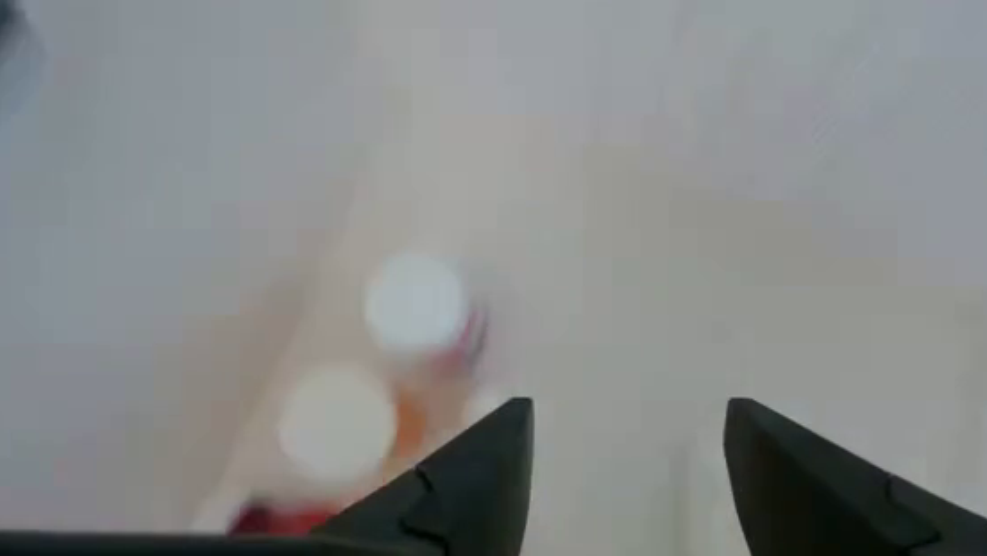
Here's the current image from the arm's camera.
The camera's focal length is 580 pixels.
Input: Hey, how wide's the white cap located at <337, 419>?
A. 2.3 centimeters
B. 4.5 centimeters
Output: B
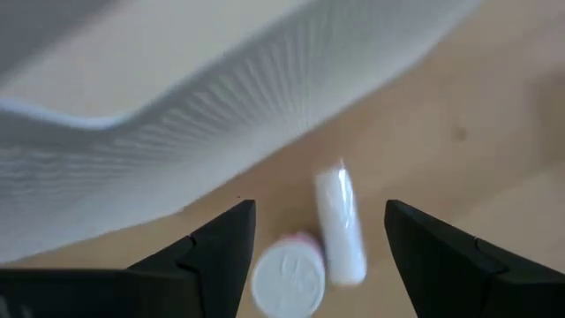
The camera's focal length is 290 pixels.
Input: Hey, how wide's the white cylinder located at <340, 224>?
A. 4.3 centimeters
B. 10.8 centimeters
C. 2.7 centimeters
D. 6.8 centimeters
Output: C
